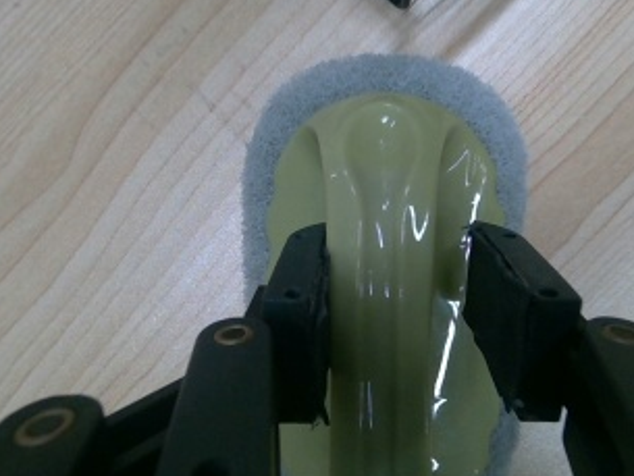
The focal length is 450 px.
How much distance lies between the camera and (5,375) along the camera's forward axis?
0.169 meters

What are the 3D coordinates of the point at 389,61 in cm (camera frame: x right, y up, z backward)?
(2.3, 5.6, -14.1)

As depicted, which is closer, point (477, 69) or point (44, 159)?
point (477, 69)

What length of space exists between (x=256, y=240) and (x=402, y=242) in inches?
2.88

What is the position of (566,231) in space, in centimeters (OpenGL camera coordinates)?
(7.9, 0.2, -13.6)

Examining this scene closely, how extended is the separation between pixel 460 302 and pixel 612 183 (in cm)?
7.5

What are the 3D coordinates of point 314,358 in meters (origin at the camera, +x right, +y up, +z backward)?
(0.000, -0.020, -0.076)

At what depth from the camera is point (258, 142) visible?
0.149 meters

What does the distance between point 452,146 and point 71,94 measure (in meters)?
0.130

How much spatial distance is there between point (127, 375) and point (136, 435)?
0.341ft

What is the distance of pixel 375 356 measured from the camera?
0.287ft

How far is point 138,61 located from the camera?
0.154m

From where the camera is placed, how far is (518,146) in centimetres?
13.6

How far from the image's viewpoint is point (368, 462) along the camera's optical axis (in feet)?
0.292

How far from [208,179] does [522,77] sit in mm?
106

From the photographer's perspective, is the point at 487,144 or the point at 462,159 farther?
the point at 487,144

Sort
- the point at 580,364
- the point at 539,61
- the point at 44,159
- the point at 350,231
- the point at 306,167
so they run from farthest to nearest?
the point at 44,159 → the point at 539,61 → the point at 306,167 → the point at 350,231 → the point at 580,364

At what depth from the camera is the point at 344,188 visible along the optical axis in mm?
91

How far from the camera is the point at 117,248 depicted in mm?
159

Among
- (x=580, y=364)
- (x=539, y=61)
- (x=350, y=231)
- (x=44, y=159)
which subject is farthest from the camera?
(x=44, y=159)

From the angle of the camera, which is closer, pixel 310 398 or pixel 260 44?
pixel 310 398

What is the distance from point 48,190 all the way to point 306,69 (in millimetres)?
97

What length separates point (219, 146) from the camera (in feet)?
0.496
